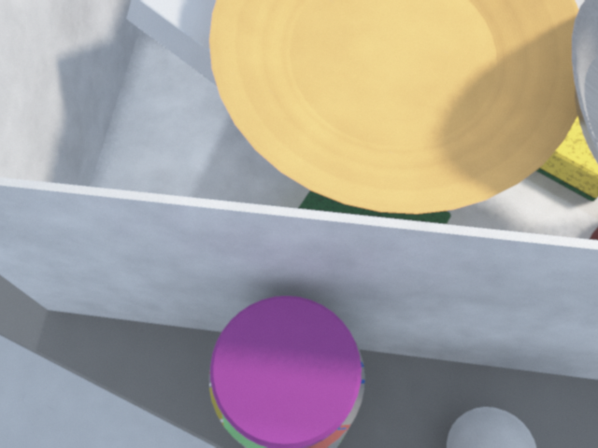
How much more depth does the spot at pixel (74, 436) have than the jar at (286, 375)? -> 72.1 cm
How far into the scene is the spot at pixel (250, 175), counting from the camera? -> 51.3 cm
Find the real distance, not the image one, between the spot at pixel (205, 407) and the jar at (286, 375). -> 16.2 cm
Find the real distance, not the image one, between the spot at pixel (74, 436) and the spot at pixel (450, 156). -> 92.3 cm
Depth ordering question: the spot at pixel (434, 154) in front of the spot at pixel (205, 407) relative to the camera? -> yep
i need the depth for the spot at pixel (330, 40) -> 37.7 cm
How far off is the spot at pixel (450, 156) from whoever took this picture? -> 34.8 cm
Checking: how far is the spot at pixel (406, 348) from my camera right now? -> 42.9 cm
